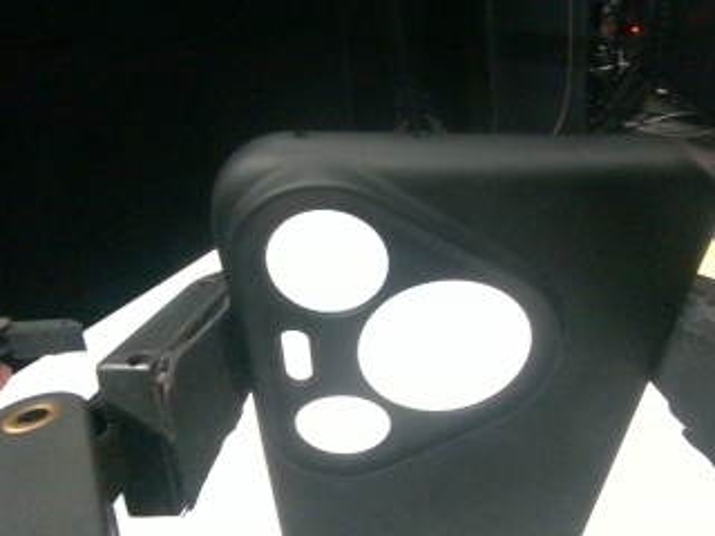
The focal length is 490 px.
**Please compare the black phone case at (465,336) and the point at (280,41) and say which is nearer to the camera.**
the black phone case at (465,336)

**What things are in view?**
A phone case, gripper jaws, a bright white surface, cables

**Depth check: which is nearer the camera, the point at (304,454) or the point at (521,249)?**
the point at (521,249)

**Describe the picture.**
A black phone case with several camera cutouts stands upright between dark gripper jaws, over a bright white surface with a dark background.

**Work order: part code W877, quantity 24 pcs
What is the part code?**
W877

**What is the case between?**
The black phone case is between the two dark jaws of the gripper.

